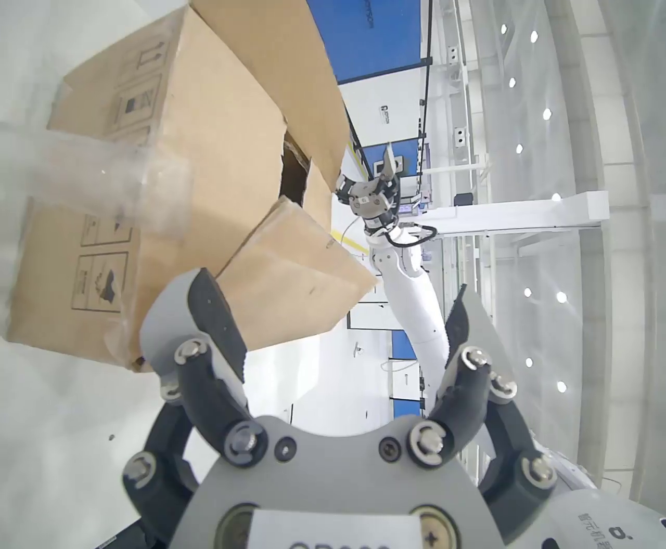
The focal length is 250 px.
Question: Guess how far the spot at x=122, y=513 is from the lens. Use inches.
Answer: About 9.4 inches from the camera.

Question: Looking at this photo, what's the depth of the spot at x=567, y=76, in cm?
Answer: Roughly 371.9 centimeters.

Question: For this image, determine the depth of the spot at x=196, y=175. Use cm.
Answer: That's 15.7 centimeters.

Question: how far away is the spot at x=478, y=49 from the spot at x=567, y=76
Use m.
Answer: Just about 2.078 meters.

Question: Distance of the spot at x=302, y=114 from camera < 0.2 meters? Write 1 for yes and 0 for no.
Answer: 0

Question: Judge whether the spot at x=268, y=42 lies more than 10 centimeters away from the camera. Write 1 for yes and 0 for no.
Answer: 1

